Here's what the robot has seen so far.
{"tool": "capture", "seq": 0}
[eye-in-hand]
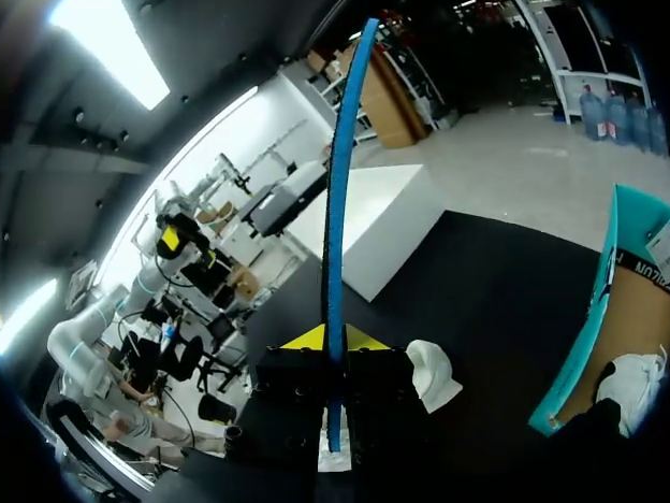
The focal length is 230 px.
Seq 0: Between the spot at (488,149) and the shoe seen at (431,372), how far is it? 240 cm
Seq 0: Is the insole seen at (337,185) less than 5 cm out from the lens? No.
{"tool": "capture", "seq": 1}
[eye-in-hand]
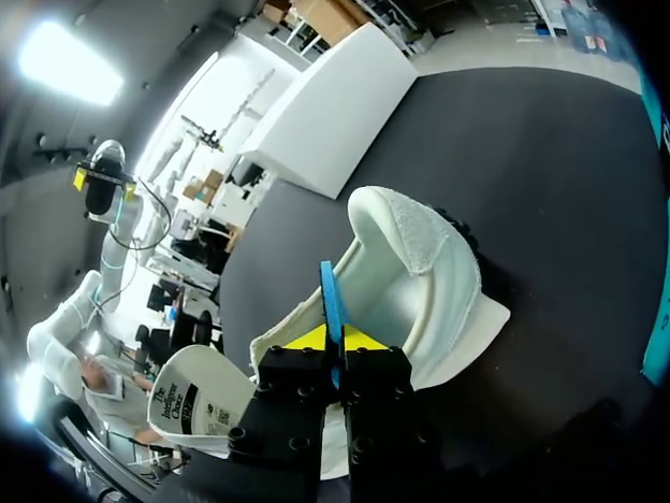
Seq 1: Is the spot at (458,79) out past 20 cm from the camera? Yes.
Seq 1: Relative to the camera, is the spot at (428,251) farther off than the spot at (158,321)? No.
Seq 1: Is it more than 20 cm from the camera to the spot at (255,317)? Yes.
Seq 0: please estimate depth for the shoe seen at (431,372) About 23 cm.
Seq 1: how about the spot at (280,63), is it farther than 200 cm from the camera Yes.
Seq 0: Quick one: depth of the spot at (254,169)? 385 cm, roughly.
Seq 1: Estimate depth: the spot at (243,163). 174 cm.
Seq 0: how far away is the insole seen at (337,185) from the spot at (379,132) It comes to 380 cm.
